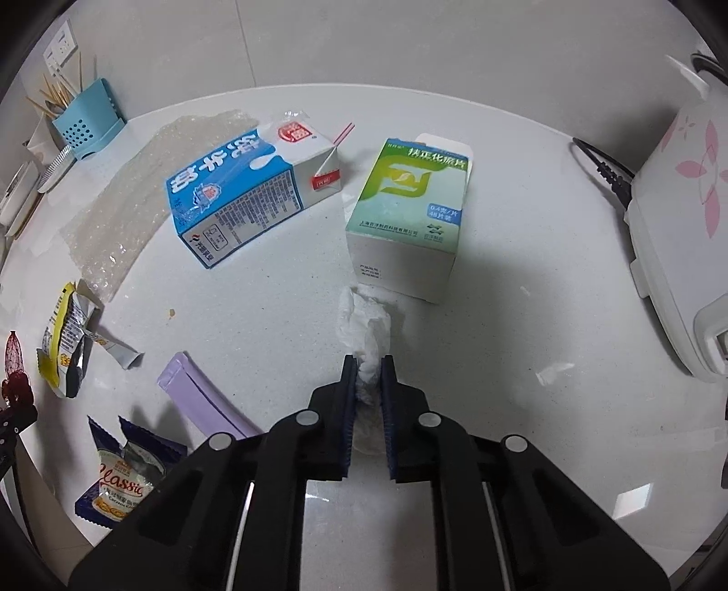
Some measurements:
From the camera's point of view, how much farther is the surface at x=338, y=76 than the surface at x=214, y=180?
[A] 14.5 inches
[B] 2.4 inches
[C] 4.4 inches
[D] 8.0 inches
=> C
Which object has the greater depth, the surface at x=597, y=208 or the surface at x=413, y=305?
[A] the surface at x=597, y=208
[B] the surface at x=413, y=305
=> A
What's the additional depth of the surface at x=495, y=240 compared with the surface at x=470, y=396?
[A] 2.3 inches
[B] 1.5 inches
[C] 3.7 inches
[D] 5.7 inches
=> B
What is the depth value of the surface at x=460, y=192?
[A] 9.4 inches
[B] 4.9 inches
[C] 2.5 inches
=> B
